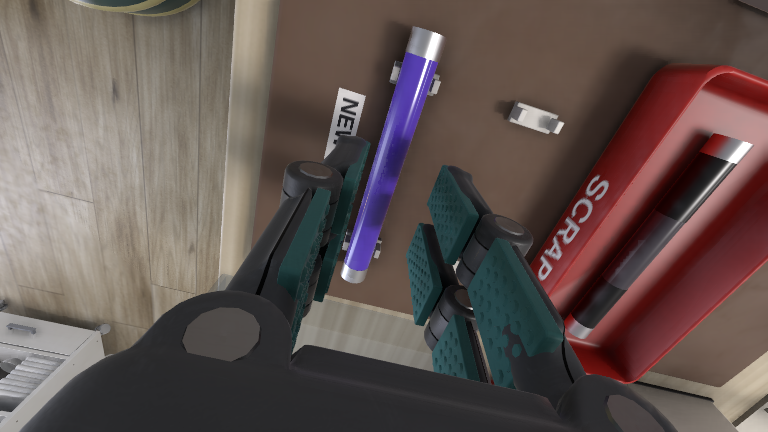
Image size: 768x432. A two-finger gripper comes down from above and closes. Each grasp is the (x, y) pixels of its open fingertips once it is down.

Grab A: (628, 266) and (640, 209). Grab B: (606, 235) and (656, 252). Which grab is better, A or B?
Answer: B

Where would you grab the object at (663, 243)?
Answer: [[564, 266], [644, 289]]

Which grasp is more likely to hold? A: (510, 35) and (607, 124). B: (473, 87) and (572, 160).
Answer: B

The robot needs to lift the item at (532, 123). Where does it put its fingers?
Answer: [[488, 158], [582, 72]]

